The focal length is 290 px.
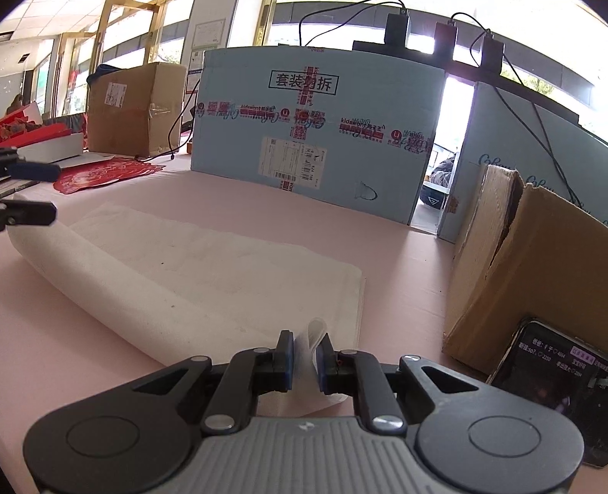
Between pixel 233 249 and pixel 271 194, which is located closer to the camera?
pixel 233 249

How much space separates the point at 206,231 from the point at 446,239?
1.219ft

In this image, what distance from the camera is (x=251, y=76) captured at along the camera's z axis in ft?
1.555

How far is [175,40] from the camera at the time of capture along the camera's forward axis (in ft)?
7.768

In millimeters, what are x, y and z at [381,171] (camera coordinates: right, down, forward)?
(127, -127, 451)

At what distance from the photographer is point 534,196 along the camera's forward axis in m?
0.107

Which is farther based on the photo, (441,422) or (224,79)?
(224,79)

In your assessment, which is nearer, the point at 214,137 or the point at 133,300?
the point at 133,300

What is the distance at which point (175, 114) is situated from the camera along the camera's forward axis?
731 millimetres

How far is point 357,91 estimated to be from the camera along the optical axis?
420 mm

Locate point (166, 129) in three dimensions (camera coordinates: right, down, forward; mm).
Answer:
(-401, -350, 723)

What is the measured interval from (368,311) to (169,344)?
0.519 ft

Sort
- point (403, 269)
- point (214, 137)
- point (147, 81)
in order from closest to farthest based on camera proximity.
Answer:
point (403, 269) < point (214, 137) < point (147, 81)

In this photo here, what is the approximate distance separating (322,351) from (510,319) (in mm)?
124

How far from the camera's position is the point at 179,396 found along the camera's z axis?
6.1 cm

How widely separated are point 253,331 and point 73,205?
0.389 m

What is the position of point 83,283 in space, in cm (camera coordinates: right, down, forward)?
(-16.5, 2.3, 16.7)

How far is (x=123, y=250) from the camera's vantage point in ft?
0.810

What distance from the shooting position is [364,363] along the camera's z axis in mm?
87

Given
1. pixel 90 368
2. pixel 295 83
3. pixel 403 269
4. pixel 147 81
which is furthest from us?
pixel 147 81

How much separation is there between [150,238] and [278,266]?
0.144 meters

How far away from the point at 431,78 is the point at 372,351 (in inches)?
16.23

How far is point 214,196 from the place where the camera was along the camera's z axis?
44.0cm
